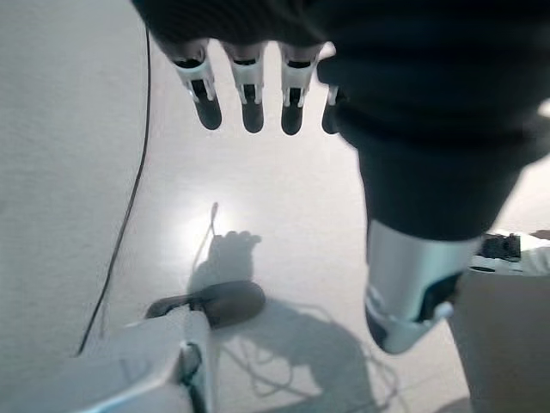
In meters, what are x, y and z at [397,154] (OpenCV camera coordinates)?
(0.030, -0.017, 0.070)

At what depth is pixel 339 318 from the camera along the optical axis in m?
0.537

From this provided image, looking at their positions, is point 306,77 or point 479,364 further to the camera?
point 479,364

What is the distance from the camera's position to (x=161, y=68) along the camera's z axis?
580 millimetres

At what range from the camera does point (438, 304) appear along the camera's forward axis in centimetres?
10.0

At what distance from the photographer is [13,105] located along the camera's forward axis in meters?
0.495

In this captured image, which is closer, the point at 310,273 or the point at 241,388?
the point at 241,388

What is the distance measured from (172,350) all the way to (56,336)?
31.4cm

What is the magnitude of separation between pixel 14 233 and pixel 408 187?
1.998 feet

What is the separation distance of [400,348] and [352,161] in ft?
1.842

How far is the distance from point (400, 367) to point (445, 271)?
57.2cm

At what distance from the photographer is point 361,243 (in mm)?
586

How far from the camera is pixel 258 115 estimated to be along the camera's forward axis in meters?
0.194

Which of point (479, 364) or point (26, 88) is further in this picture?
point (479, 364)

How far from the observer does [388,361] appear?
0.546 metres

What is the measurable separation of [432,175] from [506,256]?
2.003 feet

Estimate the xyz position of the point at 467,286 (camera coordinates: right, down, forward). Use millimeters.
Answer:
(442, 154, 640)

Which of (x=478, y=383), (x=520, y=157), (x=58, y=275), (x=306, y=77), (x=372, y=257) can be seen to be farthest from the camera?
(x=478, y=383)

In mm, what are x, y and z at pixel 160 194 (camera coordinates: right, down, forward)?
(-232, -54, 518)

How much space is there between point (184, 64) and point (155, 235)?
431mm

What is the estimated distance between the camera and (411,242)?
0.085 meters

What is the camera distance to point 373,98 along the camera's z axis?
0.068 metres

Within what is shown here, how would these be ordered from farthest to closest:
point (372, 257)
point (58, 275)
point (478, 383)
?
point (478, 383), point (58, 275), point (372, 257)
